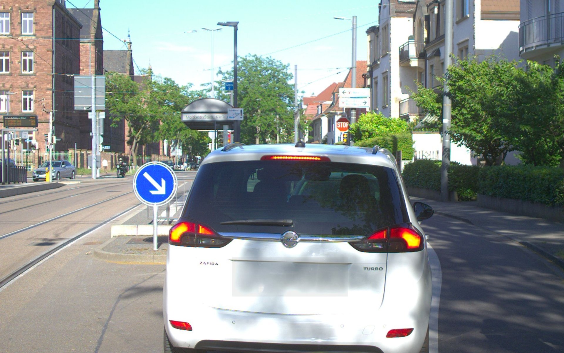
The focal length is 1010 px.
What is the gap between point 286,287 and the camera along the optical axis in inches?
246

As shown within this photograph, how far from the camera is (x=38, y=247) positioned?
1732 cm

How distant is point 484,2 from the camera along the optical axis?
49512 mm

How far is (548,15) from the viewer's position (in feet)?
127

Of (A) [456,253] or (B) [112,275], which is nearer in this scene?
(B) [112,275]

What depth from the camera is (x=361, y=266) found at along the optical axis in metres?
6.21

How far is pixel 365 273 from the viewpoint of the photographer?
6.26 metres

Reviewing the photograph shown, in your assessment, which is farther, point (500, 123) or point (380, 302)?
point (500, 123)

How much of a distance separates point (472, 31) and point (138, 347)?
46131 millimetres

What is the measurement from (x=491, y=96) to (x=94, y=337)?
2306cm

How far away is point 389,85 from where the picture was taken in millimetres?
71191

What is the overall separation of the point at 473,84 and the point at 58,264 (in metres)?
22.2

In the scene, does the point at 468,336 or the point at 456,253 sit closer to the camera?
the point at 468,336

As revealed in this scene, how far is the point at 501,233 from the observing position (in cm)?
2198

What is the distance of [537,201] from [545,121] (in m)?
3.24

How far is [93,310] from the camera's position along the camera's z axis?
10.1 meters

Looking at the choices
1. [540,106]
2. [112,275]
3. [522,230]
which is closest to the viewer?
[112,275]

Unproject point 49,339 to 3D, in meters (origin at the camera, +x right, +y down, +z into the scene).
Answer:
(-1.96, 1.41, 8.55)

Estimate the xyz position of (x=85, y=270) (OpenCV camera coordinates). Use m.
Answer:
(-2.64, 1.31, 13.64)

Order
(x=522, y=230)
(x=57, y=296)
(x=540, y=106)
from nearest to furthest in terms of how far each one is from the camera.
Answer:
(x=57, y=296), (x=522, y=230), (x=540, y=106)

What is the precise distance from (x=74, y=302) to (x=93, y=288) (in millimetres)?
1007

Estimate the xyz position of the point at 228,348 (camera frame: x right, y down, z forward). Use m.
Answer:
(-0.32, 1.09, 6.28)

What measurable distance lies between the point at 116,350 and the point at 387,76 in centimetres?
6548
